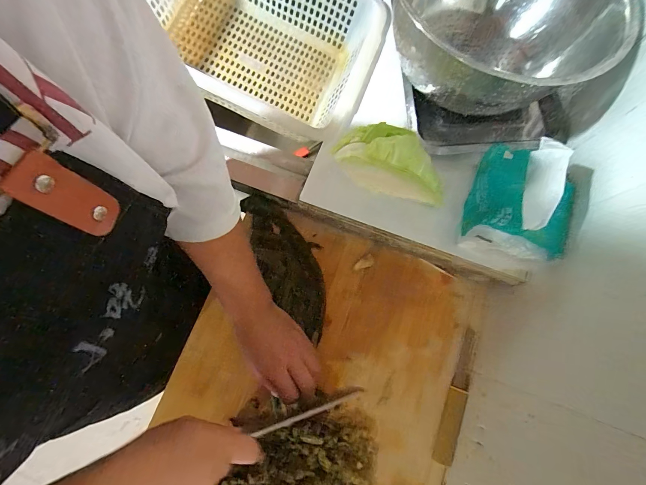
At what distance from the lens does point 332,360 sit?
446mm

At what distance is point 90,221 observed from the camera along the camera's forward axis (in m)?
0.18

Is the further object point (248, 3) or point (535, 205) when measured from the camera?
point (248, 3)

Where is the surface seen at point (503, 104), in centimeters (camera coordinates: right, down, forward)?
(20.9, -16.0, 36.9)

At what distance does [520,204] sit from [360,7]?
1.272 feet

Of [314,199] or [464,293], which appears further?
[464,293]

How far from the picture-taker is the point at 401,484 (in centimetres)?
40.3

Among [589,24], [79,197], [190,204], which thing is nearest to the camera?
[79,197]

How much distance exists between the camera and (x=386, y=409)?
1.402 feet

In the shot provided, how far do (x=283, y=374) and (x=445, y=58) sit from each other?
1.266ft

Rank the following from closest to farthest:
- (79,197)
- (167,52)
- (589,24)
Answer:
(79,197)
(167,52)
(589,24)

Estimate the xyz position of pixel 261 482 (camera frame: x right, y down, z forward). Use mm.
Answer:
(-75, 292, 382)

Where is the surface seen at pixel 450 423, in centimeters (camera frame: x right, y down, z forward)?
(16.8, 24.0, 41.4)

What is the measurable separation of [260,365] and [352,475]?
18.5 centimetres

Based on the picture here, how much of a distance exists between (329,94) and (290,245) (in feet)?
0.84

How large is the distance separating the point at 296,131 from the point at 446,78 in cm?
18.8

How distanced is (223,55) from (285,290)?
39.2cm

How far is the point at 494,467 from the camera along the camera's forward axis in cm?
32.0

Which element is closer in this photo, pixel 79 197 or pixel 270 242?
pixel 79 197

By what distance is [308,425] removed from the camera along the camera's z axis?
405 mm

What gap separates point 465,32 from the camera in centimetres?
47.0

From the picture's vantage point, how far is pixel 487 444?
1.135 feet

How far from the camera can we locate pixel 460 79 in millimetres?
339
